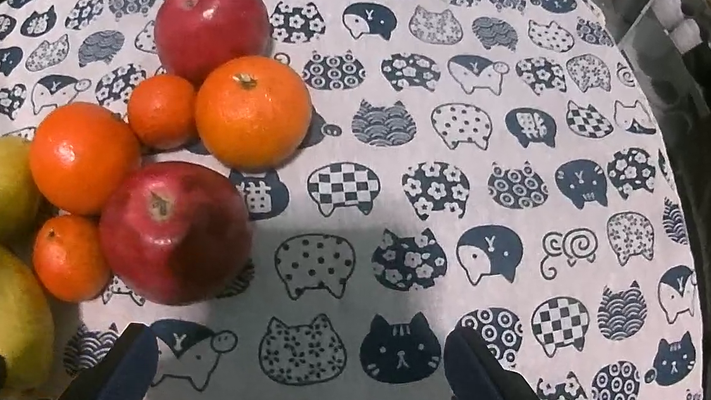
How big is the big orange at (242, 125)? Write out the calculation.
True span ~ 5.9 cm
Edges: (219, 159), (285, 65)
Span in the image = sqrt((285 - 219)**2 + (159 - 65)**2) = 115 px
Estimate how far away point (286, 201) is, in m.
0.215
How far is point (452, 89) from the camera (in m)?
0.239
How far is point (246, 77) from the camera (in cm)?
18.0
